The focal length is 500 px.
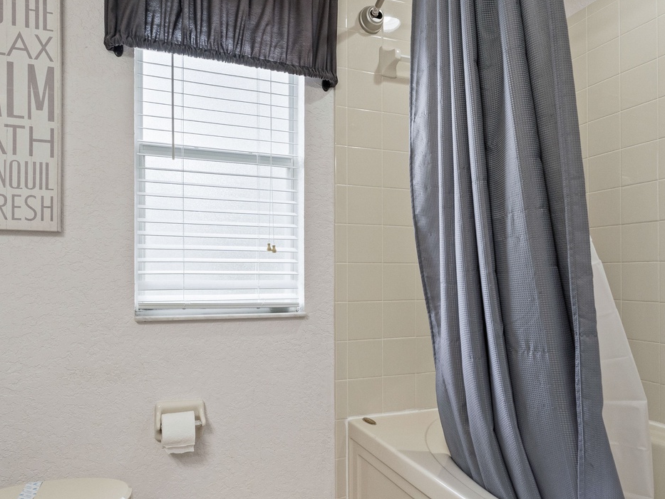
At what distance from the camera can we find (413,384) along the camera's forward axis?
82.3 inches

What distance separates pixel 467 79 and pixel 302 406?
51.2 inches

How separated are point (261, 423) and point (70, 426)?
64cm

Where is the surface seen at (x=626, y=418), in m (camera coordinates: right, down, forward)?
(0.72, 0.41, 1.20)

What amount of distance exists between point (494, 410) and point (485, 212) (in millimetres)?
528

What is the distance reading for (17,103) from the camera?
5.34ft

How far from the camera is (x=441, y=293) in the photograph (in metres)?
1.50

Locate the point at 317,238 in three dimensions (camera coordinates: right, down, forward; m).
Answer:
(-0.06, -0.04, 1.98)

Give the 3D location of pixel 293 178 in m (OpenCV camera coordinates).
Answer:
(-0.15, -0.27, 1.99)

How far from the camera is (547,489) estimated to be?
117 cm

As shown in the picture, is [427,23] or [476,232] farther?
[427,23]

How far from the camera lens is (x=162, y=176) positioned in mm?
1818

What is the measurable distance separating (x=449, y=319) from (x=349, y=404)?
28.7 inches

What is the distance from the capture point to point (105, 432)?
1.67m

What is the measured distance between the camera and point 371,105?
2085mm

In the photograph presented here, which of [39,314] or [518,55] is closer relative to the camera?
[518,55]

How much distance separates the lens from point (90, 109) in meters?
1.73

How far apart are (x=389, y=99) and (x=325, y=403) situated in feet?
4.16

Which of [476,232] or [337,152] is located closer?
[476,232]

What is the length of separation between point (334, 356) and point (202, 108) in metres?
1.07

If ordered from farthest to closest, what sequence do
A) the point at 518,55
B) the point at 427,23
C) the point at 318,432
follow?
the point at 318,432 > the point at 427,23 > the point at 518,55

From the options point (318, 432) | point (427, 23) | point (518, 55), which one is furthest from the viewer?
point (318, 432)

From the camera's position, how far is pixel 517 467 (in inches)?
47.7
